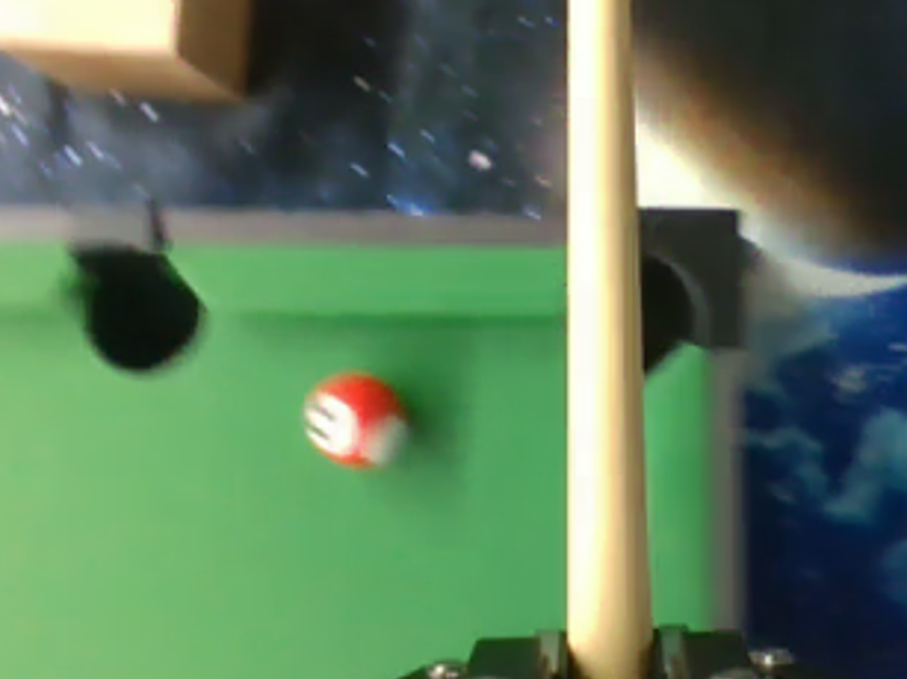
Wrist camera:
Which direction would be a mistaken instruction for sliding from the ball at (350, 411) over to the cue at (607, 532) in this image, left or right? Return JSON.
=> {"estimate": "left"}
When painting this scene from back to front, would the ball at (350, 411) be painted before the cue at (607, 532)? Return JSON.
=> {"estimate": "yes"}
Wiping the photo from its right edge toward its left edge, which gets reached sooner, the cue at (607, 532) or the ball at (350, 411)? Return JSON.
=> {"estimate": "the cue"}
